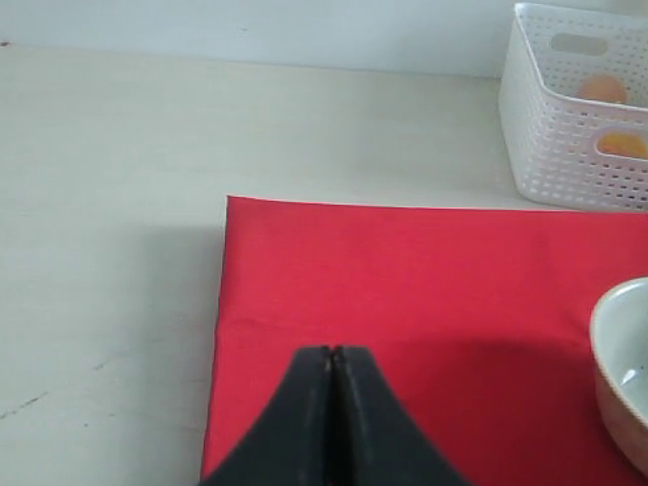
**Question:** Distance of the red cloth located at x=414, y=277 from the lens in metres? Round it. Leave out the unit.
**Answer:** 0.38

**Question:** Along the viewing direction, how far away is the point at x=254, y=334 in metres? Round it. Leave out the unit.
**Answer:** 0.34

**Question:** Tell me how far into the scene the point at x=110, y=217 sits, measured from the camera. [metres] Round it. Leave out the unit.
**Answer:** 0.44

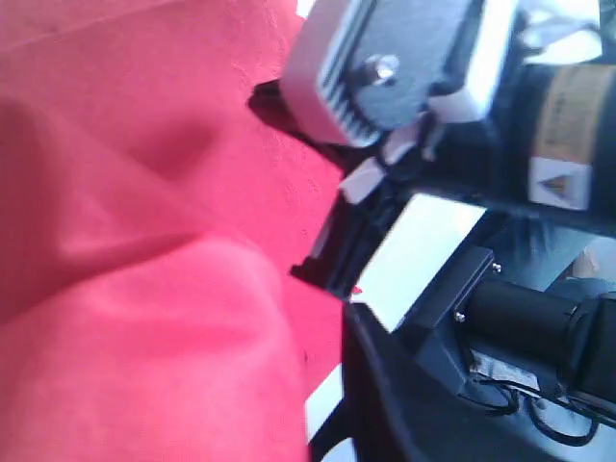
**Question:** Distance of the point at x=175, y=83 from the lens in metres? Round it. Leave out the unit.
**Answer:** 0.25

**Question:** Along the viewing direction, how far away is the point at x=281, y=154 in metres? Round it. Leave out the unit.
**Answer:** 0.31

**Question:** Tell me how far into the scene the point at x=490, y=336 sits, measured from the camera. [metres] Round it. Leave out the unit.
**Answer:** 0.41

